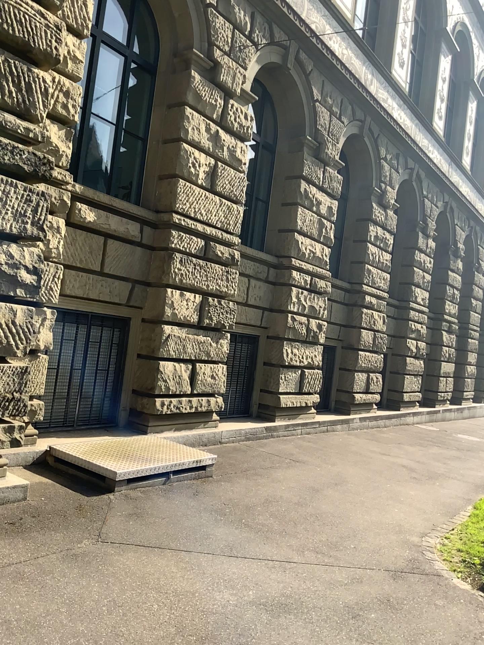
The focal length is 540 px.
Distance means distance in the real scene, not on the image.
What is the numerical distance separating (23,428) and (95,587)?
190 centimetres

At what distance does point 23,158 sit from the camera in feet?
14.7

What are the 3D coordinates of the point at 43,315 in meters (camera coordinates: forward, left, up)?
(4.75, 1.76, 0.00)

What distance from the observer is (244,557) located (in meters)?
3.96

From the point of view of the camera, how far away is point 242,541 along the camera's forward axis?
419 centimetres

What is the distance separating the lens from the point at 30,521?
404cm

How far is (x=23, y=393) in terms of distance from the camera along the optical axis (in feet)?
15.1

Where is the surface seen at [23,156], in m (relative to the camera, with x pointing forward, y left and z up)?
(4.50, 1.83, 1.33)

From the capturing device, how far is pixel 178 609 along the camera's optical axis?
3131mm

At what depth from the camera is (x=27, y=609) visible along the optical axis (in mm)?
2932

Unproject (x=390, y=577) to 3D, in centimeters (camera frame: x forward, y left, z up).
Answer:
(384, -107, -187)

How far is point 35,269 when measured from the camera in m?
4.71

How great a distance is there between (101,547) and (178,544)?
0.57 m

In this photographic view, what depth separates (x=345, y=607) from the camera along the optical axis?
11.1ft
